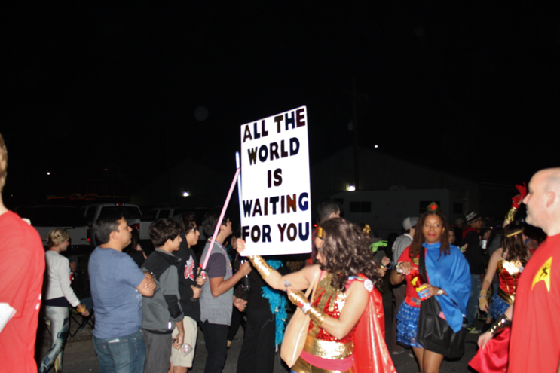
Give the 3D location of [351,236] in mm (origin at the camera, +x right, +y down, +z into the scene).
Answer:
(480, 339, 2741)

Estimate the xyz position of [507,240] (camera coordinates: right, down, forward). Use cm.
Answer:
(262, 62, 469)

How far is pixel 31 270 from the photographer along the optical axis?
1.68m

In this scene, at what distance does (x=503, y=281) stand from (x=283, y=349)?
2.96 meters

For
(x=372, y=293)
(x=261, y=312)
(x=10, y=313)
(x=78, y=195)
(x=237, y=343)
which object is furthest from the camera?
(x=78, y=195)

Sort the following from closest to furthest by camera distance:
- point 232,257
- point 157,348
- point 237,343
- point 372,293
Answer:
point 372,293
point 157,348
point 232,257
point 237,343

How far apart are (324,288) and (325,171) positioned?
33063 mm

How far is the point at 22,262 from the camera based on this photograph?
1653mm

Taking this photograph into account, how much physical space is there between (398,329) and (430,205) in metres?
1.41

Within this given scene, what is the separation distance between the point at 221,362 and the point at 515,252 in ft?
11.3

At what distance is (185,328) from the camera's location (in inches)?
159

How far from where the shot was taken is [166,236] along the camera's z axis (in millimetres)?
3897

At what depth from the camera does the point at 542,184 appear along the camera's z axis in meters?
2.27

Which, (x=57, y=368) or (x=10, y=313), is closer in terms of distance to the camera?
(x=10, y=313)

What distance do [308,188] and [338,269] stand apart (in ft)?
2.09

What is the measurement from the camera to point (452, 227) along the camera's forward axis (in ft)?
35.0

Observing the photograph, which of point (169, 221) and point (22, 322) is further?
point (169, 221)

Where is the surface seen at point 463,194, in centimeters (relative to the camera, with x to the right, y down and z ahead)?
(1090, 50, 2428)

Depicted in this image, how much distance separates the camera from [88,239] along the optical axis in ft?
44.2

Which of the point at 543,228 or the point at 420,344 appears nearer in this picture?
the point at 543,228

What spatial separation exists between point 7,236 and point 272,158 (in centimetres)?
202

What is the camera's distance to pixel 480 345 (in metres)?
3.07

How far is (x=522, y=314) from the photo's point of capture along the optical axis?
90.3 inches
